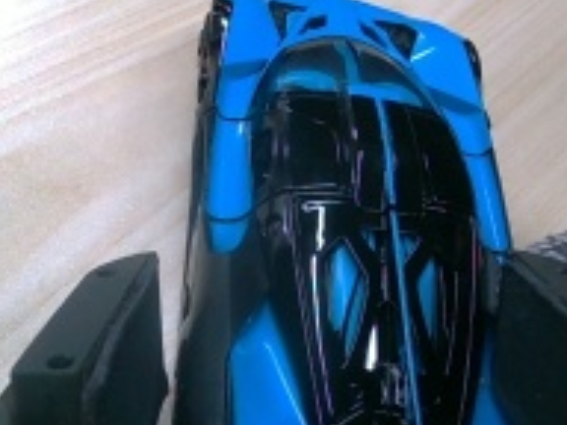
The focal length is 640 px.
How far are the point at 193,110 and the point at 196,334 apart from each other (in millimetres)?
87

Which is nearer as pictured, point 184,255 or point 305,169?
point 305,169

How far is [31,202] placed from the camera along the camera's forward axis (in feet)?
0.455

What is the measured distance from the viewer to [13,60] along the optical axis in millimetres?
162

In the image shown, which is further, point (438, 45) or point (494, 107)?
point (494, 107)

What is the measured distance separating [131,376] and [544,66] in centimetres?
17.8

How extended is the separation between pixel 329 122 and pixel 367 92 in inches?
0.49

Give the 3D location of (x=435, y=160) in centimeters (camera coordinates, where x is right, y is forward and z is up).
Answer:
(2.6, 11.2, 0.9)

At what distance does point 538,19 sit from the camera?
22.5 centimetres

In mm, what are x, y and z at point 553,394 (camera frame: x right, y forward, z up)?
(33, 77, -22)

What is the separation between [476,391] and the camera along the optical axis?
0.295ft

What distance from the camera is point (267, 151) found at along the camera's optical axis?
11.7cm

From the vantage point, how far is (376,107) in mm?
129

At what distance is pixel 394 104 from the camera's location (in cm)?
12.5

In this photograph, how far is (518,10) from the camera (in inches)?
8.87

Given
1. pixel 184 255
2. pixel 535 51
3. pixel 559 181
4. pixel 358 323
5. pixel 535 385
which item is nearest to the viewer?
pixel 535 385

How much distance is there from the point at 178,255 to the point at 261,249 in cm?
3.7

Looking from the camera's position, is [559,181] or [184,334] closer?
[184,334]

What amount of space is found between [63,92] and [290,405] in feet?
0.338

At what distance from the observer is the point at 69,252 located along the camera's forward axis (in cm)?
13.4

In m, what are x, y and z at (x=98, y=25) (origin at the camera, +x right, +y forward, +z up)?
(-0.050, 0.177, 0.051)

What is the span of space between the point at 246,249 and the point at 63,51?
0.094m

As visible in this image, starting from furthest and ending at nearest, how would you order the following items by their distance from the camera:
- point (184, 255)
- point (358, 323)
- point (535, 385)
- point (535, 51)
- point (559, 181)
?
point (535, 51)
point (559, 181)
point (184, 255)
point (358, 323)
point (535, 385)
